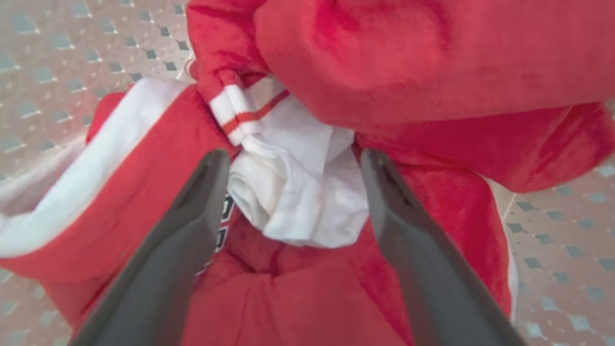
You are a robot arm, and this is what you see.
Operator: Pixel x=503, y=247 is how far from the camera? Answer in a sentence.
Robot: It's about 15.7 centimetres away.
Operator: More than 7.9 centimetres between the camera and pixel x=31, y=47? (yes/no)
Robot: Yes.
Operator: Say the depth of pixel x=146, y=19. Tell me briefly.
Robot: 13.8 centimetres, roughly.
